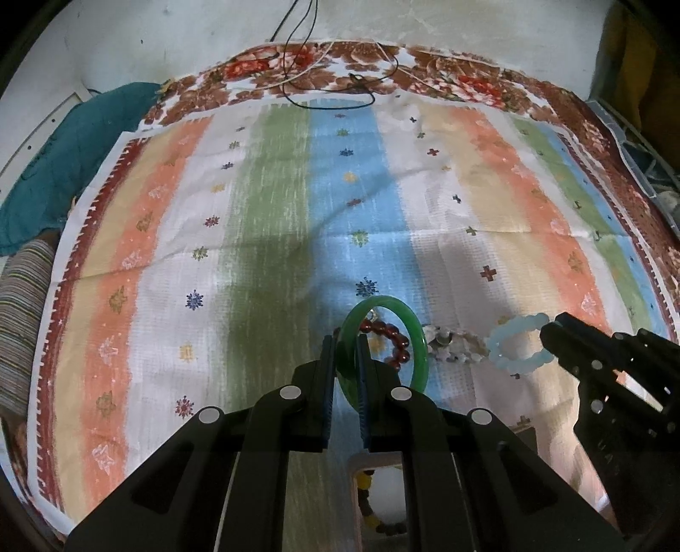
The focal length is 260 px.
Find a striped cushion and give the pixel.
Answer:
(17,323)

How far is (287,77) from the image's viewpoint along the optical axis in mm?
509

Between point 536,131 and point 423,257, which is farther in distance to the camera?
point 536,131

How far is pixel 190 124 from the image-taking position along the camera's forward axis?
1.425 feet

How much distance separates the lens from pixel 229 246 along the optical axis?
0.280m

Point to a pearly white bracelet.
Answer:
(453, 346)

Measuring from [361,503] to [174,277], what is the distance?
30.0 cm

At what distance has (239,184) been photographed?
33.0 cm

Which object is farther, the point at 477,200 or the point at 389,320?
the point at 477,200

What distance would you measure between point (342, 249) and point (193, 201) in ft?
0.767

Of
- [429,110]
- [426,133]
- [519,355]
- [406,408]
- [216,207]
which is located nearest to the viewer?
[406,408]

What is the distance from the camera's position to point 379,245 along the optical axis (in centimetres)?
28.2

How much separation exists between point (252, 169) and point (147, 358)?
0.291 meters

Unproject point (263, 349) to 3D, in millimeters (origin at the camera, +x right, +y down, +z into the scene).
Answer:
(-75, 64, 226)

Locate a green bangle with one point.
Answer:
(419, 340)

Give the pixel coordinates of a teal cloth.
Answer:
[51,170]

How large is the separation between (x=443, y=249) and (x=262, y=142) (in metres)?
0.335

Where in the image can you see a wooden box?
(374,461)

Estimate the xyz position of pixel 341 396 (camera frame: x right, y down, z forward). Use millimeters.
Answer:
(-2, 99, 209)

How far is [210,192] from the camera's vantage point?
1.068 ft

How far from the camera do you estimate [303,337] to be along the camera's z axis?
23.4 cm

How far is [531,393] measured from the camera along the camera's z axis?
19.9 centimetres
